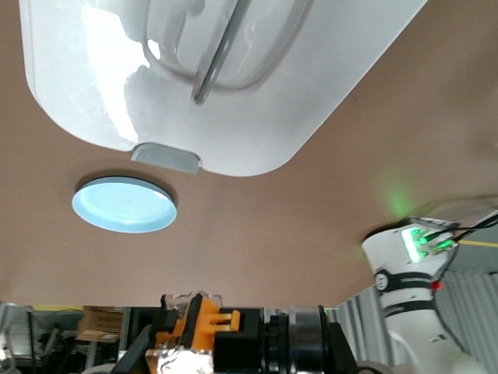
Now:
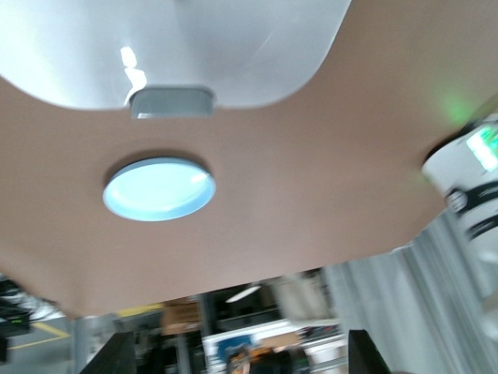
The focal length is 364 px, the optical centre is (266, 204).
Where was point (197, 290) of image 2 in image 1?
[127, 302]
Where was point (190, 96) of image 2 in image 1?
[182, 157]
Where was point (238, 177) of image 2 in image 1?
[199, 212]
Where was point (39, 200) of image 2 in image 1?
[9, 185]
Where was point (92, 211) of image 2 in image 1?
[55, 207]
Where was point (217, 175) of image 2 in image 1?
[181, 208]
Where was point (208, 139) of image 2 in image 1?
[183, 175]
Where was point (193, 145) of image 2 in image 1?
[168, 176]
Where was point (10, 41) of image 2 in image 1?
[60, 91]
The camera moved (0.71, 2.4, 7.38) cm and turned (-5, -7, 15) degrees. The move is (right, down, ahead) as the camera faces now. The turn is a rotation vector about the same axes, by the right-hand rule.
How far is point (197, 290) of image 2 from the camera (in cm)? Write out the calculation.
Match in image 1: (127, 302)
Lens distortion: small
With the camera's turn undone = (127, 302) rotated by (5, 7, -15) degrees = (202, 291)
Shift in x = 202 - 197 = 5 px, too small to triangulate
Depth ≈ 118.4 cm
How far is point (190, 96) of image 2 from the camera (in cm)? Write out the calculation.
Match in image 1: (182, 157)
Lens distortion: small
With the camera's turn undone = (182, 157) rotated by (5, 7, -15) degrees = (213, 144)
Shift in y = 144 - 96 = 48 px
Pixels from centre = 144 - 204 = -60 px
Depth = (focal length * move down - pixels from centre * move ahead) / shift = (364 * 2.4 - (-60) * 7.38) / 48 = (873.6 - (-442.8)) / 48 = 1316.4 / 48 = 27.4 cm
